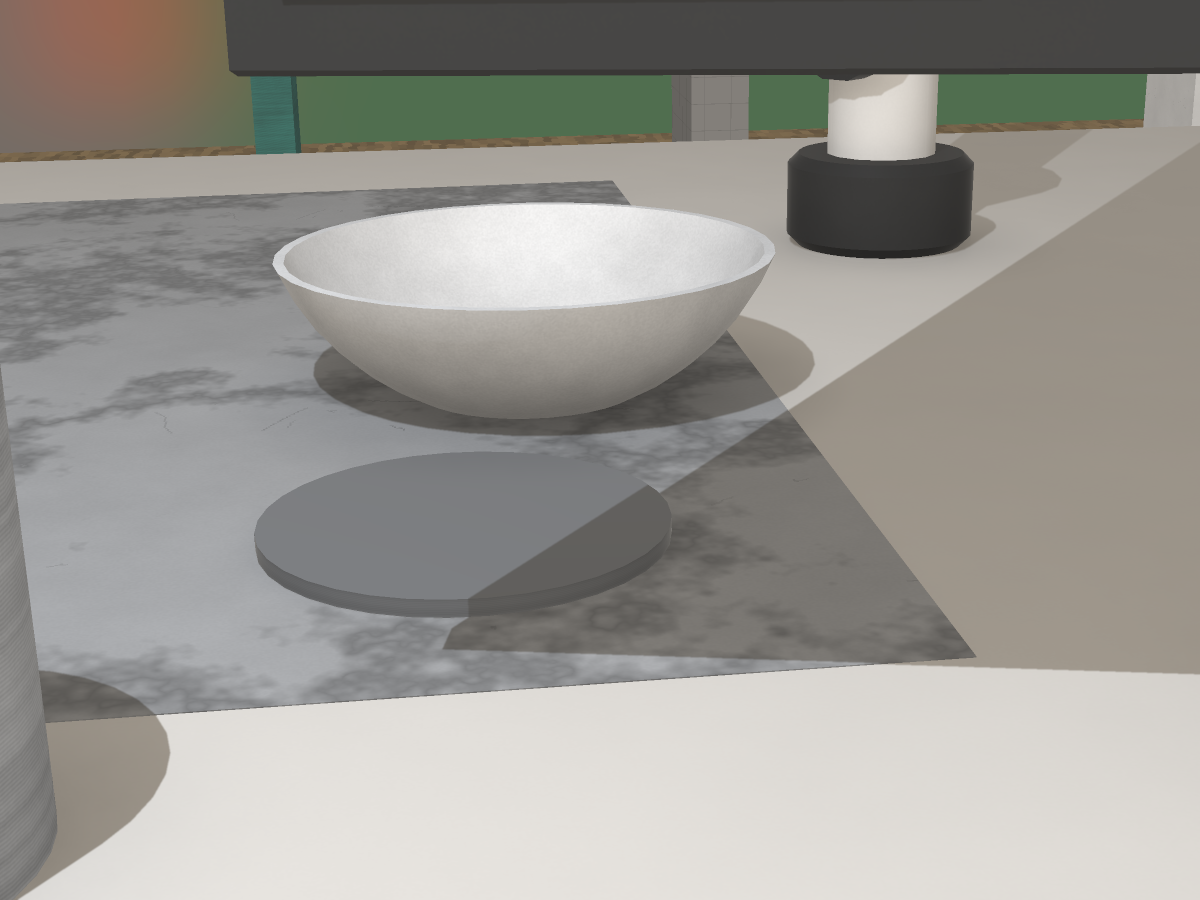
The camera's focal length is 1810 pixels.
- which one is more distant the surface at [617, 561] or the surface at [610, 284]
- the surface at [610, 284]
- Let me know the depth of the surface at [464, 246].
- 572 millimeters
- If I'm looking through this camera, how far away is the coaster at [463, 534]?
- 402 millimeters
